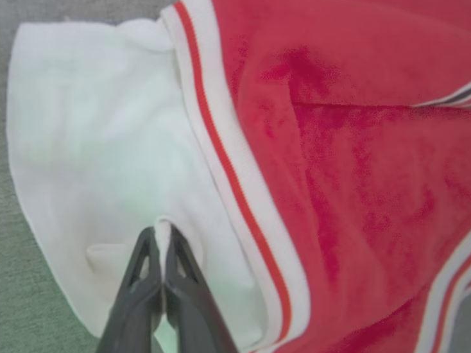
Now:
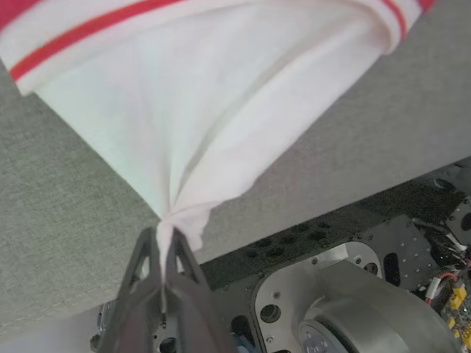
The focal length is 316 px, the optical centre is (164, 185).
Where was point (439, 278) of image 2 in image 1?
out of view
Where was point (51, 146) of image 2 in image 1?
hidden
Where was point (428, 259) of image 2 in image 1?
out of view
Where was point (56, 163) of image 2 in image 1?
out of view
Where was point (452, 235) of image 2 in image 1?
out of view
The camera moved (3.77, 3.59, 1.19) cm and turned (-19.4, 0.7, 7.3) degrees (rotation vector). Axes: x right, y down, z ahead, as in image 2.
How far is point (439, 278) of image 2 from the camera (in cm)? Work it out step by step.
Match in image 1: out of view, so can't triangulate
Estimated depth ≈ 45.2 cm
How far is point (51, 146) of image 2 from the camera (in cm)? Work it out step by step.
Match in image 1: hidden, so can't triangulate
Estimated depth ≈ 12.4 cm
